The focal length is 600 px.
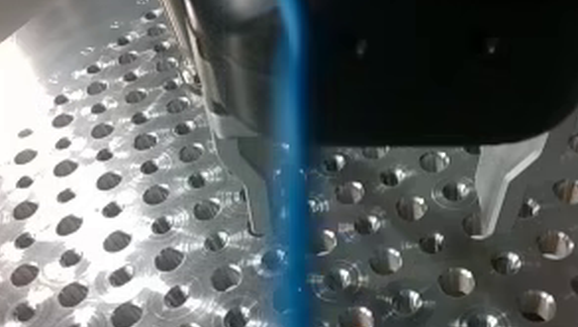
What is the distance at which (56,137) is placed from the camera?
23.3 cm

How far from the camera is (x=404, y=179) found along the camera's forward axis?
0.18 m

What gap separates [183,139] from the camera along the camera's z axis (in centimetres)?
21.7

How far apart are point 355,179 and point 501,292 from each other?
0.189 feet

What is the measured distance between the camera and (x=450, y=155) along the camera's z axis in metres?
0.18

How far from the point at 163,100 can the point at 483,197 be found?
5.09 inches

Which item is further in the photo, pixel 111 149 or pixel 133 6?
pixel 133 6

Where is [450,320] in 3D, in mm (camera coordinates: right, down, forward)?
(40, 39, 146)

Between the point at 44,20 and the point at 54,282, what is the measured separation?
0.16 m

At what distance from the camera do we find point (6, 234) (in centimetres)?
20.1

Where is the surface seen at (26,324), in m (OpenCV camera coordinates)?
(-0.074, 0.045, 0.174)

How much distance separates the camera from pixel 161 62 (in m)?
0.25

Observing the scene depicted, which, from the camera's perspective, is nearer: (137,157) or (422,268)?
(422,268)

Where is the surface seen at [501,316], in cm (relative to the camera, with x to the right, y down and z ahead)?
(5.3, 3.8, 14.4)

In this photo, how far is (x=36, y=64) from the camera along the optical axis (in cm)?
27.2

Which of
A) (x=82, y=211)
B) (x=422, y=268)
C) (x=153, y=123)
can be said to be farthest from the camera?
(x=153, y=123)

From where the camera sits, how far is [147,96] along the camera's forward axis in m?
0.24

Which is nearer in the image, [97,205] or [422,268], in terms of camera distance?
[422,268]

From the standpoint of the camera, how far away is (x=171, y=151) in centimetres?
21.4

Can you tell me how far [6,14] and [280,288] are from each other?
225 millimetres

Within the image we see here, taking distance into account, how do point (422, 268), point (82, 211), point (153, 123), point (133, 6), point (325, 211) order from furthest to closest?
1. point (133, 6)
2. point (153, 123)
3. point (82, 211)
4. point (325, 211)
5. point (422, 268)

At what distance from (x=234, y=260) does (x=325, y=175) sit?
4.0 cm

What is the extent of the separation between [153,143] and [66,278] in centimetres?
5.9
